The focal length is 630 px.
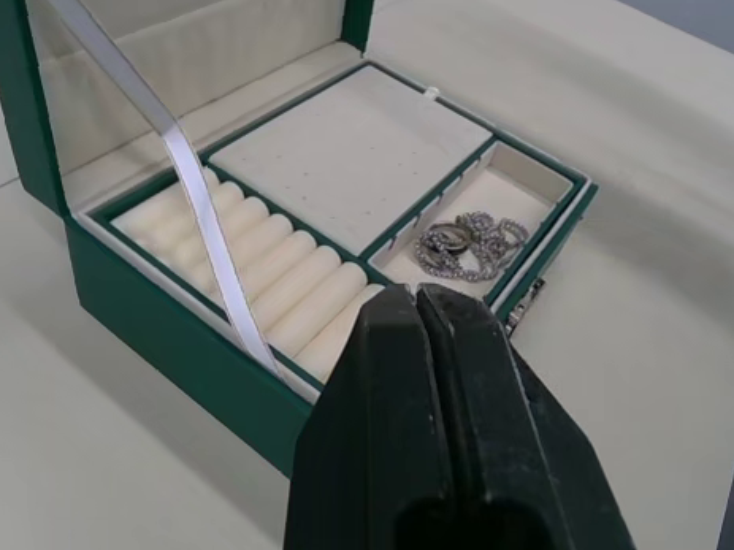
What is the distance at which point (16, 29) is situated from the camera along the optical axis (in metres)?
0.194

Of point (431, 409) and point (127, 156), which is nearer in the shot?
point (431, 409)

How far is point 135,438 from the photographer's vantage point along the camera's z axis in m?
0.265

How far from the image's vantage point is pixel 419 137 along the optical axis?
13.91 inches

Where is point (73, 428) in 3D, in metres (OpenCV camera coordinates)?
(-0.123, 0.064, 0.261)

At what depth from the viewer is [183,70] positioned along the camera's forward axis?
30.7 cm

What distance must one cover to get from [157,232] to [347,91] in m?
0.159

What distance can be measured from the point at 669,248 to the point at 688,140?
15.0cm

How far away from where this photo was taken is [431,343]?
77 mm

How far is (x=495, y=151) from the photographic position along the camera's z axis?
36.6 cm

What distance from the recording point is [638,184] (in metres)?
0.464

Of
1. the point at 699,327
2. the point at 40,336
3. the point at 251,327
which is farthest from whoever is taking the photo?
the point at 699,327

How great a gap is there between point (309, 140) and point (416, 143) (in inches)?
2.40

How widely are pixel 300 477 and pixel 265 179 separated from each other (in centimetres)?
24.7

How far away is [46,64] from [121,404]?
14.6 cm

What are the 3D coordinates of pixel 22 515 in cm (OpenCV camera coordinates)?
(-13.0, 9.1, 23.7)

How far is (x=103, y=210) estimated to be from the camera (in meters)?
0.263

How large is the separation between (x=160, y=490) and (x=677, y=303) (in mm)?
317

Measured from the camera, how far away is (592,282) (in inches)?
15.42

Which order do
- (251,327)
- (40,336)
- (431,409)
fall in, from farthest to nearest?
(40,336) > (251,327) > (431,409)

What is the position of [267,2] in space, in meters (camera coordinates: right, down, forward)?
(-0.055, -0.150, 0.334)

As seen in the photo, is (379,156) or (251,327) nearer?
(251,327)
